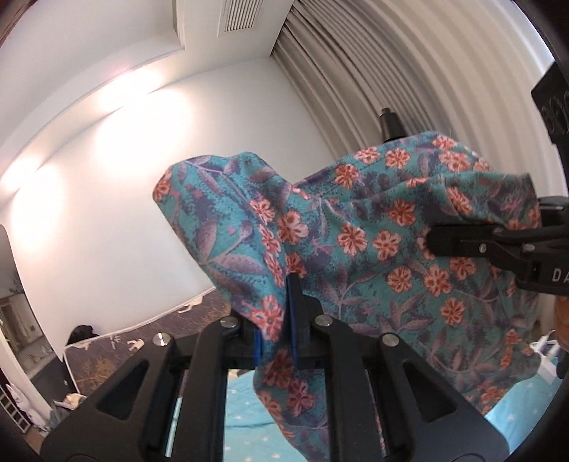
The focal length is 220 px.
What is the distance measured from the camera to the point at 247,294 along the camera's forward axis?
8.6cm

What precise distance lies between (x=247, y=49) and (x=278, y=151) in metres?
0.99

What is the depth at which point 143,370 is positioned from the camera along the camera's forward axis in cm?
4.9

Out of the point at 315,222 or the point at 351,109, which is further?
the point at 351,109

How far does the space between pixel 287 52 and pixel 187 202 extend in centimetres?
202.4

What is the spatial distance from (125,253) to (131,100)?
114.0 centimetres

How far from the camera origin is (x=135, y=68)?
37.96 inches

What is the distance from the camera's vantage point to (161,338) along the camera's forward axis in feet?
0.21

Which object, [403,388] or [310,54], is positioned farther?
[310,54]

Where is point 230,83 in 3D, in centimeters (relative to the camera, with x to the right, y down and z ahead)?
(-35.9, -112.4, 143.9)

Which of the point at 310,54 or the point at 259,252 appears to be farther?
the point at 310,54

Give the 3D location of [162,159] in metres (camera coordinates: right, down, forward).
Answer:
(-0.730, -0.425, 1.231)

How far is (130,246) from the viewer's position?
111.0 centimetres

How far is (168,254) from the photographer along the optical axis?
1186 mm

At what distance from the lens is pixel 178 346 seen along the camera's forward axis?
0.07 metres

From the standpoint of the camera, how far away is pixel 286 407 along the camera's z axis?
0.09 m

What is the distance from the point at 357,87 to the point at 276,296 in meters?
1.50

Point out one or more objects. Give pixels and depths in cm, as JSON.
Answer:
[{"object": "bed", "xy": [245, 398], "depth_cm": 67.7}]
